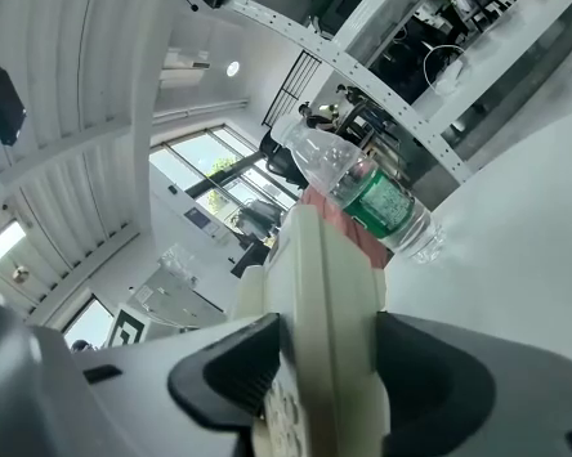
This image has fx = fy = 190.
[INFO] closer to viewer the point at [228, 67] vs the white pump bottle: no white pump bottle in view
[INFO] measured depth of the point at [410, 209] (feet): 0.6
